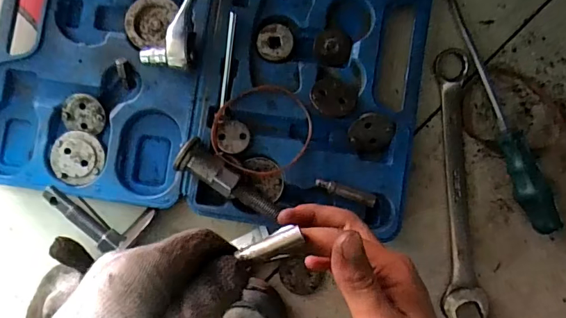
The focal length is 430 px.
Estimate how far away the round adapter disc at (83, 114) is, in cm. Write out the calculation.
Opposite edges: (61, 114), (105, 114)
Physical size ≈ 4.2 cm
Size in pixels = 105 − 61 = 44 px
Depth = focal length × physical size ÷ size in pixels = 430 × 4.2 ÷ 44 = 41.0 cm
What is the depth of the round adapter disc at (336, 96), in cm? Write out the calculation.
Opposite edges: (310, 96), (357, 96)
Physical size ≈ 4.2 cm
Size in pixels = 357 − 310 = 47 px
Depth = focal length × physical size ÷ size in pixels = 430 × 4.2 ÷ 47 = 38.4 cm
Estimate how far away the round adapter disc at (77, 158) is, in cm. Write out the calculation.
Opposite edges: (49, 158), (105, 158)
Physical size ≈ 5.2 cm
Size in pixels = 105 − 49 = 56 px
Depth = focal length × physical size ÷ size in pixels = 430 × 5.2 ÷ 56 = 39.9 cm
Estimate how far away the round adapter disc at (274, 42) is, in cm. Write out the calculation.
Opposite edges: (274, 23), (274, 62)
Physical size ≈ 3.6 cm
Size in pixels = 62 − 23 = 39 px
Depth = focal length × physical size ÷ size in pixels = 430 × 3.6 ÷ 39 = 39.7 cm
